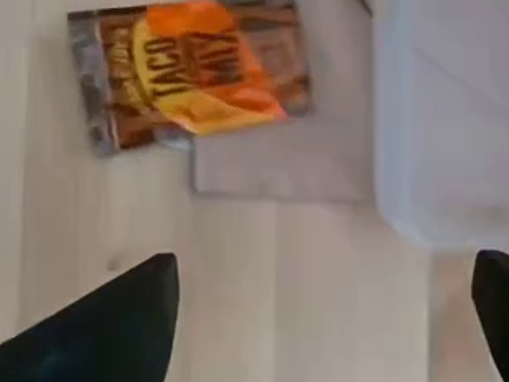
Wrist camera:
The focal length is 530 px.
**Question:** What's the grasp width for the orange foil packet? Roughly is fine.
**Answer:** 74 millimeters

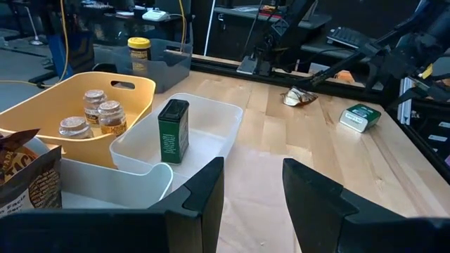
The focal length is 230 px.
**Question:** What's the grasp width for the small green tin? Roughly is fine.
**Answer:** 71 millimeters

